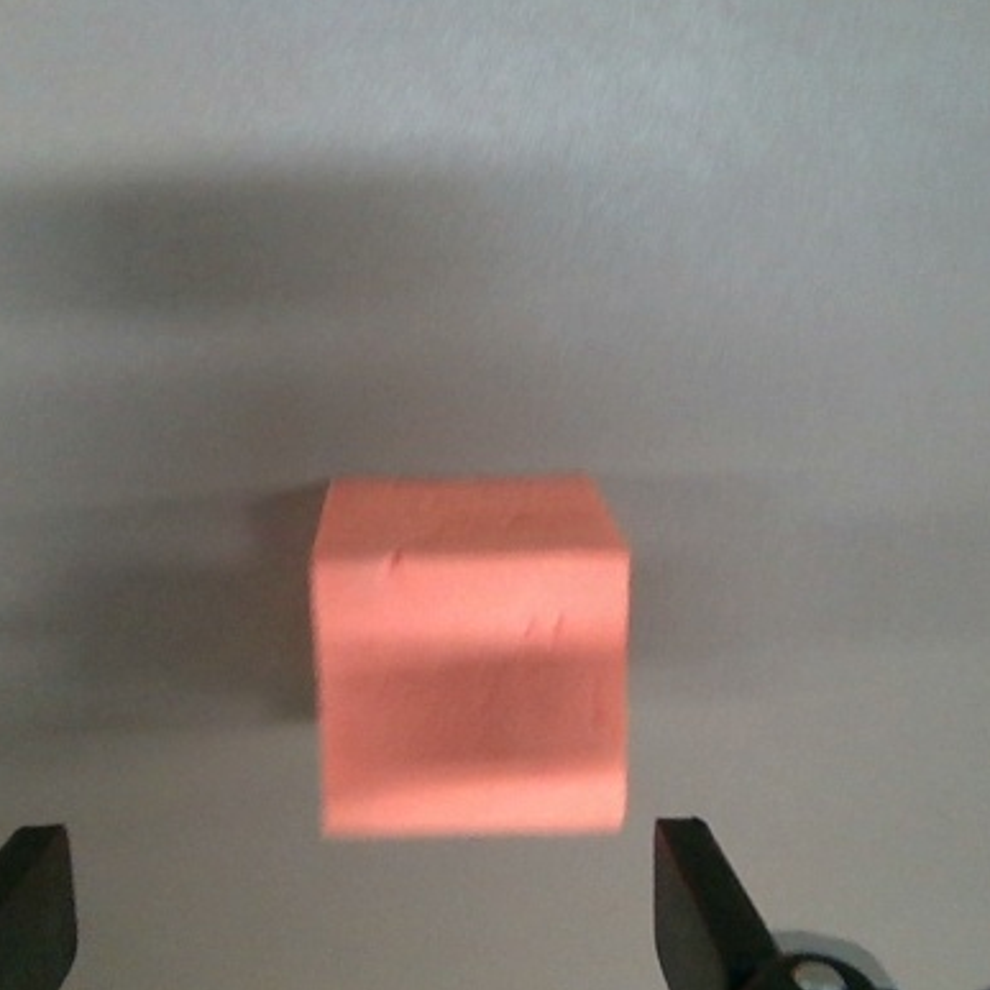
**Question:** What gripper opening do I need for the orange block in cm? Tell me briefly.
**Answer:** Probably around 6.3 cm.

